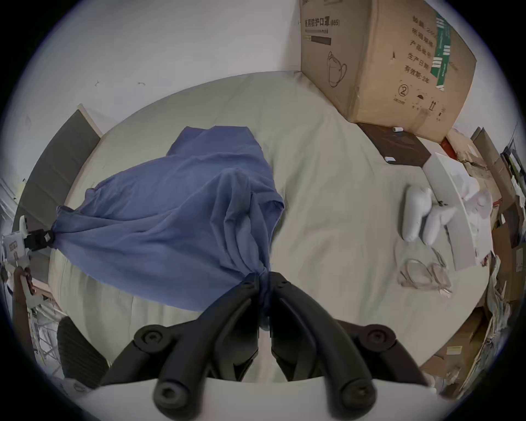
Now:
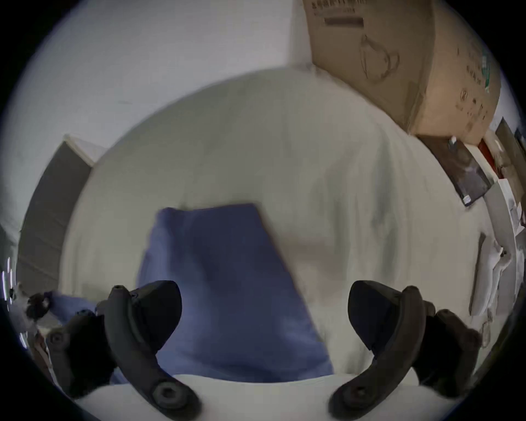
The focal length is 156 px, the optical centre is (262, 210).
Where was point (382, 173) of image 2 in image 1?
[309, 132]
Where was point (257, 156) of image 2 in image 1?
[245, 123]
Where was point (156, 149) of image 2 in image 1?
[179, 118]
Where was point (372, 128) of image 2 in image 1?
[316, 114]
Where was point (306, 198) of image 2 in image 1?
[264, 139]
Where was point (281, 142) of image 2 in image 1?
[259, 118]
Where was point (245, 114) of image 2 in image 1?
[242, 103]
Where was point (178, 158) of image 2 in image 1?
[198, 122]
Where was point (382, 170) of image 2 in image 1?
[310, 131]
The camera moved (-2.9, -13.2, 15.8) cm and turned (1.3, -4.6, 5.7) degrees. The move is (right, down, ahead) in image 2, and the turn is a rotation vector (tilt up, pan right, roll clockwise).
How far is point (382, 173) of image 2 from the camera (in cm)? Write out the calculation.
Match in image 1: (309, 132)
Lens distortion: too large to triangulate
Depth by eye ≈ 14.3 cm
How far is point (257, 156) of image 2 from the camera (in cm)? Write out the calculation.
Match in image 1: (245, 123)
Lens distortion: too large to triangulate
Depth by eye ≈ 19.2 cm
